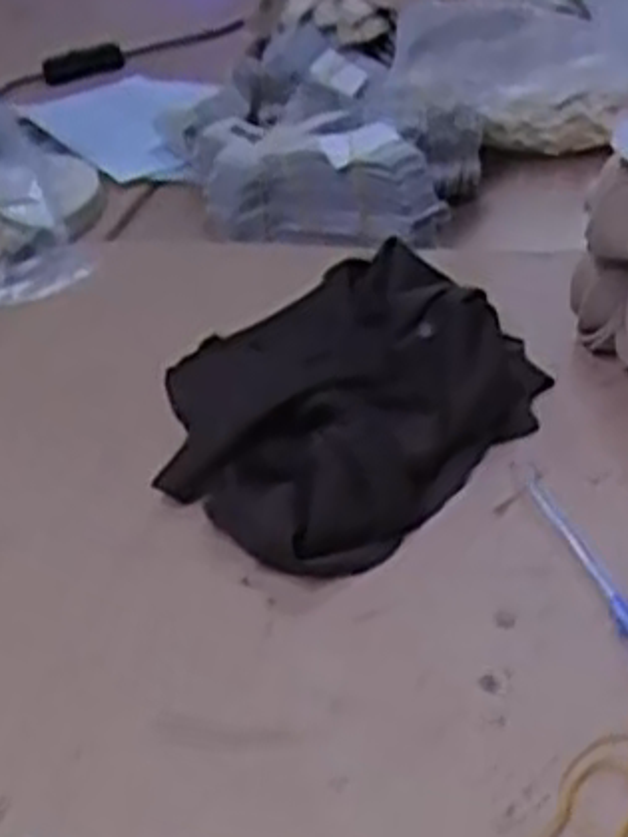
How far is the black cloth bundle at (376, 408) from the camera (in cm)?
54.8
